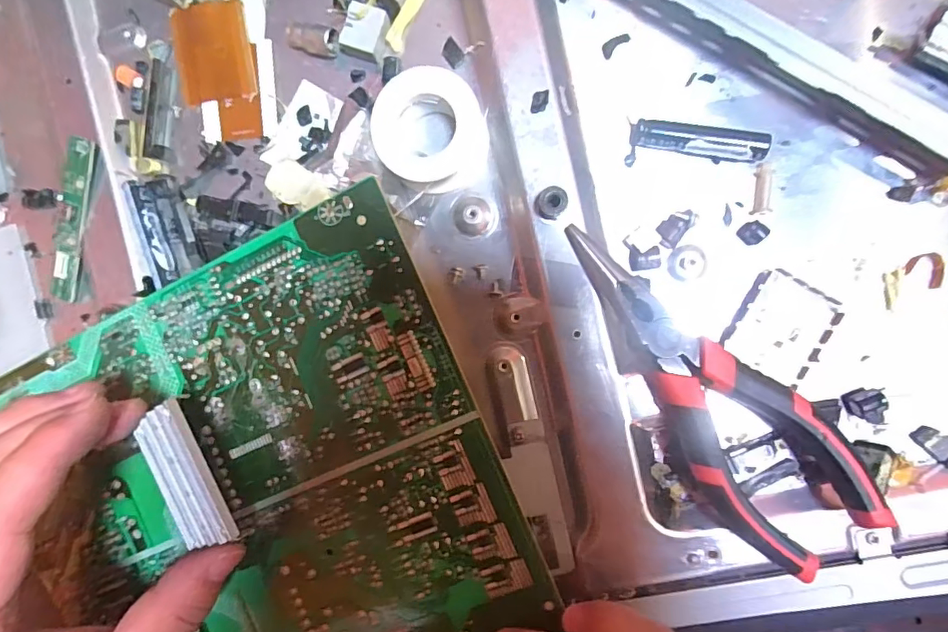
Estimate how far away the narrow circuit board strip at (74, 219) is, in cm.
23.4
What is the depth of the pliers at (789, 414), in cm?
20.0
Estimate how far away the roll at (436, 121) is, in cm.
21.1
